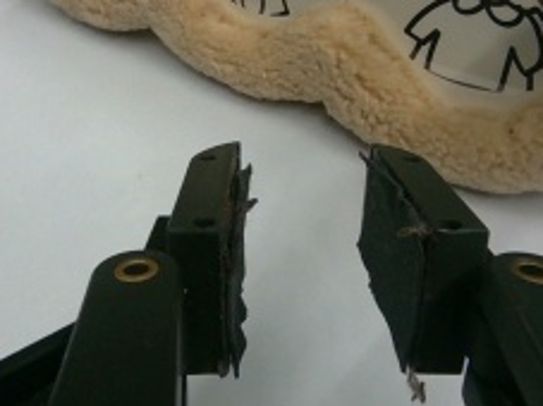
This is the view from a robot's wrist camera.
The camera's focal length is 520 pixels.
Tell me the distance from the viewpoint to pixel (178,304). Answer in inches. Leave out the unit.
3
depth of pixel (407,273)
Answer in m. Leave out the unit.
0.08
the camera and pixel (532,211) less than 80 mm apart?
no
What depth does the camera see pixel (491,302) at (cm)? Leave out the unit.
7
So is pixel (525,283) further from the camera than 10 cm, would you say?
no
